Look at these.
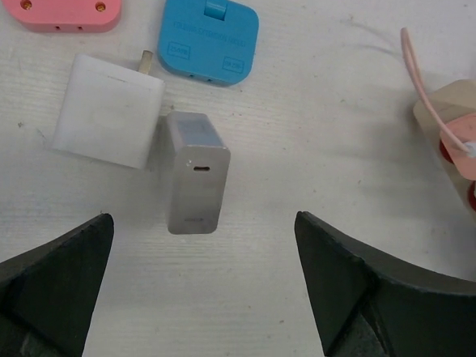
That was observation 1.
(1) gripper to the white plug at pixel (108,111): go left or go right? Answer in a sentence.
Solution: The white plug at pixel (108,111) is positioned to the gripper's left.
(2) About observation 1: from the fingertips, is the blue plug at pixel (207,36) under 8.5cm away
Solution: no
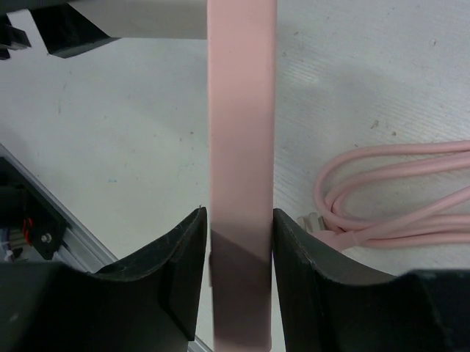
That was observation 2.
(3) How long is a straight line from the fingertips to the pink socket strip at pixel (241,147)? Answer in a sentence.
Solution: Right now, the pink socket strip at pixel (241,147) is 4.2cm from the gripper tips.
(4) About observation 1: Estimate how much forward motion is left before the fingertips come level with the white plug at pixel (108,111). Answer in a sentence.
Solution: In the gripper's forward direction, the gap from the tips to the white plug at pixel (108,111) measures 6.2cm.
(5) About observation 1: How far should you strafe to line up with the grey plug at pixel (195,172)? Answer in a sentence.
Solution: To be in line with the grey plug at pixel (195,172), the fingertips should slide 0.5cm left.
